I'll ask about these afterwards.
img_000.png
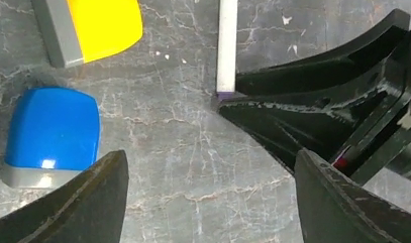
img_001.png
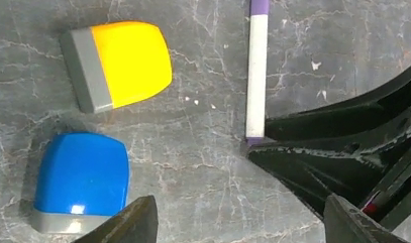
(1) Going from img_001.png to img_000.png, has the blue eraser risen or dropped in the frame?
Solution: risen
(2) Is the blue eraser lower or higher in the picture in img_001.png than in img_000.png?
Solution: lower
